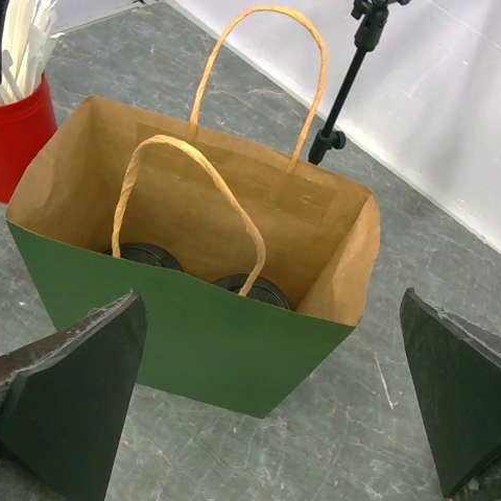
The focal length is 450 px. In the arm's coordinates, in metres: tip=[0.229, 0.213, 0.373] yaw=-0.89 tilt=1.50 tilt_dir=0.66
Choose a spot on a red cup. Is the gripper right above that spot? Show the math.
Red cup: at (1, 133)
Spot straight below the gripper: (191, 474)
Gap right in the picture: about -0.235 m
Gap up in the picture: about 0.291 m
Picture right, in the arm's axes = (cos(yaw), sin(yaw)) = (cos(-0.89), sin(-0.89)) = (0.629, -0.777)
Picture up, in the arm's axes = (-sin(yaw), cos(yaw)) = (0.777, 0.629)
Move = gap right * picture right + gap up * picture up = -0.235 * (0.629, -0.777) + 0.291 * (0.777, 0.629) = (0.078, 0.366) m
Target = tip + move = (0.229, 0.213) + (0.078, 0.366) = (0.307, 0.579) m
Distance to move = sqrt(0.078^2 + 0.366^2) = 0.374 m
Lined up (within 0.02 m)? 0.374 >= 0.02, so no
